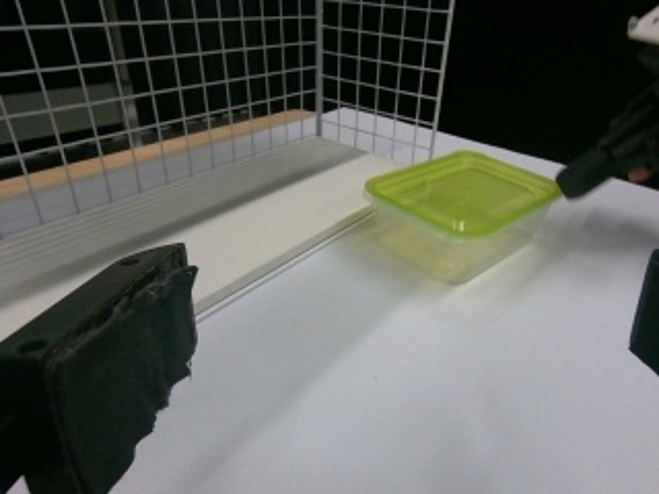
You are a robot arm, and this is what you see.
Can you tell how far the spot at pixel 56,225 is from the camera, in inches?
I'd estimate 13.7 inches.
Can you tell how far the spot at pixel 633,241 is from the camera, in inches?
I'd estimate 15.1 inches.
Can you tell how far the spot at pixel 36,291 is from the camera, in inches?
I'd estimate 11.1 inches.
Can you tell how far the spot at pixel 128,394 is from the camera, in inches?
I'd estimate 2.7 inches.
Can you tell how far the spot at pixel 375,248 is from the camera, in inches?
I'd estimate 14.3 inches.
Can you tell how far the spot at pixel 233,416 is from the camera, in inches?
I'd estimate 8.9 inches.
